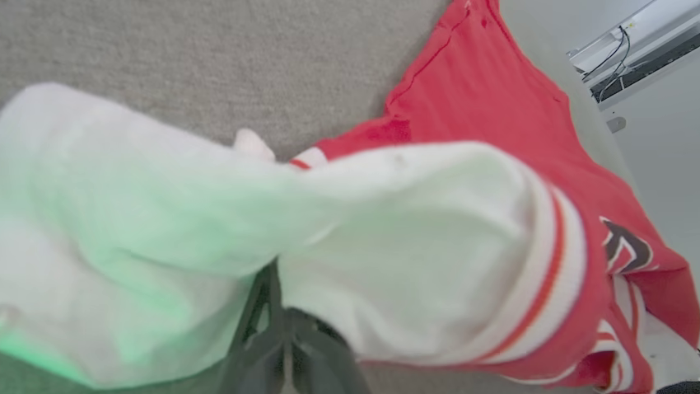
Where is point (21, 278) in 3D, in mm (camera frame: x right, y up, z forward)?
(-69, -17, 75)

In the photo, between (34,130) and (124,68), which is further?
(124,68)

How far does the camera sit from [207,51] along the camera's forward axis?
13.4 centimetres

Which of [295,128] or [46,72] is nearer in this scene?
[46,72]

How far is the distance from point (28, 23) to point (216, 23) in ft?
0.19

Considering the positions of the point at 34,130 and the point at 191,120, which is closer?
the point at 34,130

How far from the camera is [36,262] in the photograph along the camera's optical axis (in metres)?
0.08

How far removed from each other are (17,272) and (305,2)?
153 mm

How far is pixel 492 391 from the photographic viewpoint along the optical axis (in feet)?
0.59

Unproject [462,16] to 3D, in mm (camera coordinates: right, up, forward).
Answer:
(69, 112, 270)

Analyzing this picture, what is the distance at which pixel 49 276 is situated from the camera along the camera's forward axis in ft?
0.25

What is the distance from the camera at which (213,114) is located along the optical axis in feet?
0.41

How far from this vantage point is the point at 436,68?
0.731 feet

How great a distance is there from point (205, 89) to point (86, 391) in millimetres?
91

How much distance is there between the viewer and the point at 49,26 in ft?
0.34

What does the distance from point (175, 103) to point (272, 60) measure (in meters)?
0.05

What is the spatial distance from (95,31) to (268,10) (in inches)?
2.77

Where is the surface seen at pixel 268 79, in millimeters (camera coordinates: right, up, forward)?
(-29, 42, 145)

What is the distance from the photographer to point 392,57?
0.21 metres

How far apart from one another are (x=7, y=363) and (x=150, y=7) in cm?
11.1

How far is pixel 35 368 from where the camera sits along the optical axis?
0.07 m
